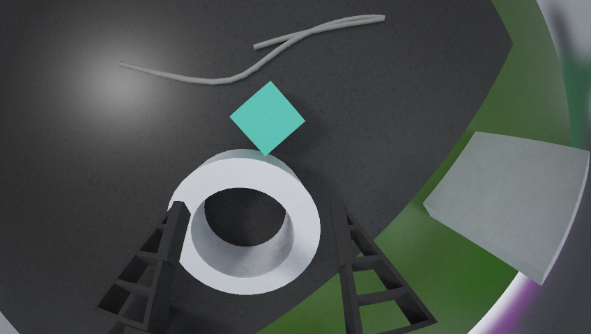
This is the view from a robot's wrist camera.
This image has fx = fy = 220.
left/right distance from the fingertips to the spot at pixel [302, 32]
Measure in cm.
Estimate: 3.0 centimeters to the right.

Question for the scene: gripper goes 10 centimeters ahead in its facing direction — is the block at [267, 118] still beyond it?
No

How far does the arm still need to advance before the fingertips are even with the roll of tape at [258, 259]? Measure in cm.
1.5 centimeters or so.

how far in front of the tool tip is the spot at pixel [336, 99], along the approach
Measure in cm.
11.7 centimeters.

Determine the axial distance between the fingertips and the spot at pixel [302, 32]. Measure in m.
It's 0.142 meters.

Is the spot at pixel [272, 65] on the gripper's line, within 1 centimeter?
No

